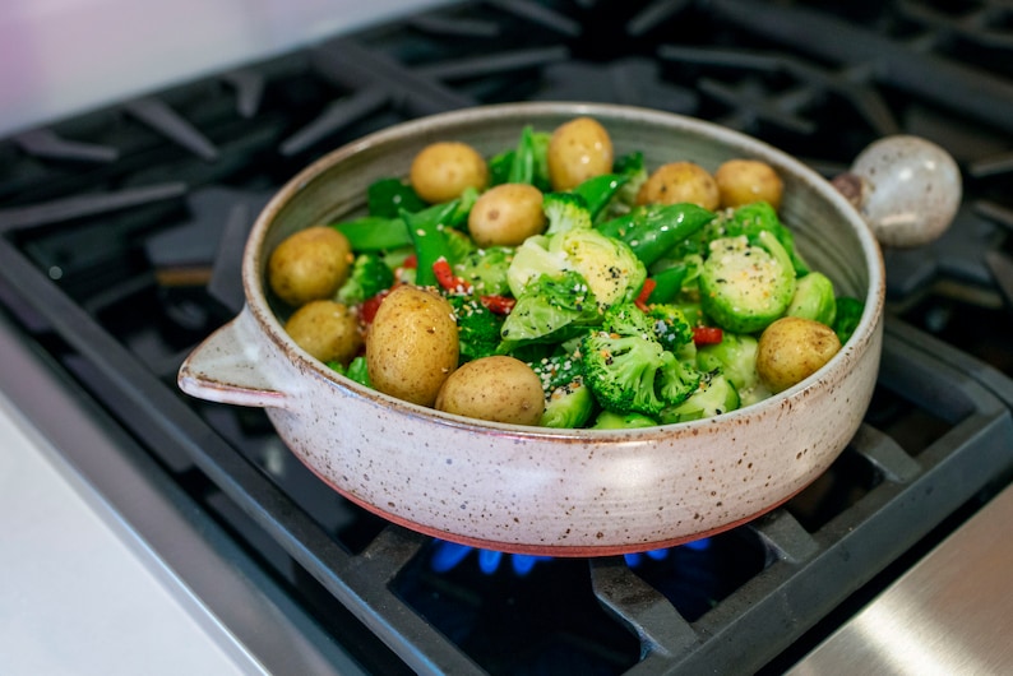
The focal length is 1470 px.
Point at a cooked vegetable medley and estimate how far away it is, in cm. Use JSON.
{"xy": [564, 286], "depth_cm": 61.2}
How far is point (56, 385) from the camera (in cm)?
69.2
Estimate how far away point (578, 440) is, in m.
0.54
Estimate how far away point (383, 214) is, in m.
0.73
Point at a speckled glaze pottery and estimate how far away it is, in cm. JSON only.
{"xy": [546, 461], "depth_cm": 54.1}
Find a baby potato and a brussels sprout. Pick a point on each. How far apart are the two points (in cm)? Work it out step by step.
Baby potato: at (412, 345), depth ≈ 59.1 cm
Brussels sprout: at (746, 282), depth ≈ 64.2 cm
Offset in the image plane ≈ 14.5 cm
Depth offset = 64.2 - 59.1 = 5.1 cm
Total distance = √(offset in the image plane² + depth offset²) = √(14.5² + 5.1²) = 15.4 cm
